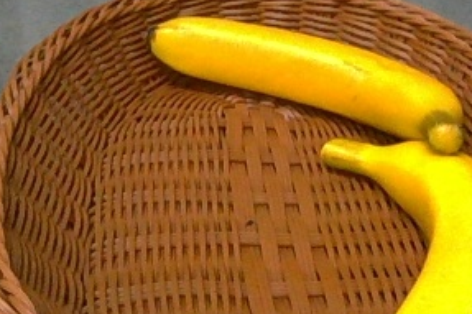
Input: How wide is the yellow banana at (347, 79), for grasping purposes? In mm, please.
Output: 38 millimetres
